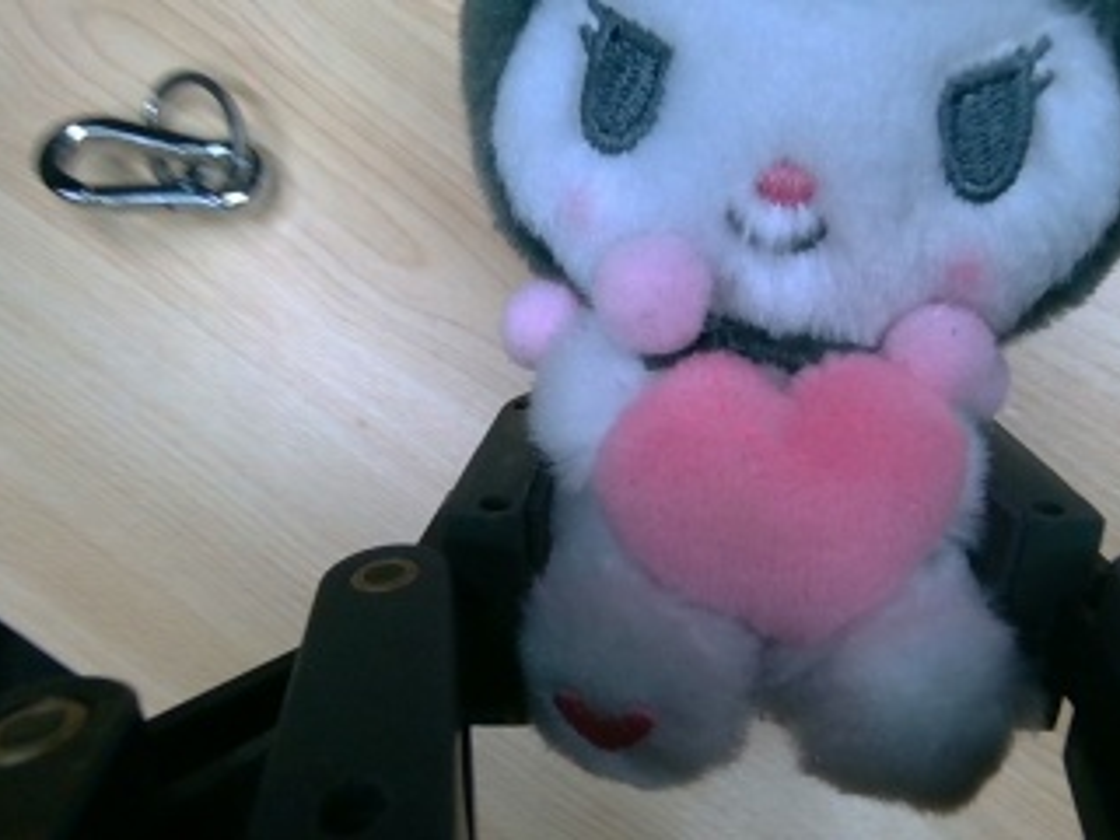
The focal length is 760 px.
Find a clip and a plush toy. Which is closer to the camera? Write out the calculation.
Clip: at (208, 169), depth: about 17.3 cm
Plush toy: at (817, 187), depth: about 6.9 cm
Depths: 6.9 < 17.3
Answer: plush toy
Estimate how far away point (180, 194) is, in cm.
16.8
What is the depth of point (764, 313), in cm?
7.4
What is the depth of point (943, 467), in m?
0.074
